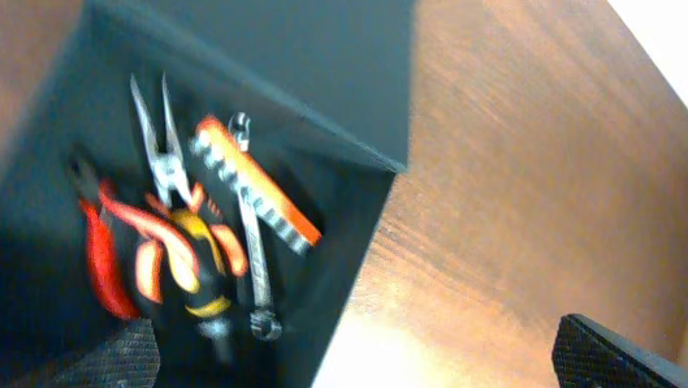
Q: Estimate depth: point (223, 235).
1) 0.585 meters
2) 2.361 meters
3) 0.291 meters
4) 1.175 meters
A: 3)
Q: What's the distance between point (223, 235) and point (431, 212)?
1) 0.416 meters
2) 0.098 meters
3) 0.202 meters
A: 3)
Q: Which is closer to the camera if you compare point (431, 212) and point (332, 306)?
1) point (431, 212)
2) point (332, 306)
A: 2)
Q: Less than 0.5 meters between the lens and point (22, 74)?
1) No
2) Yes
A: 2)
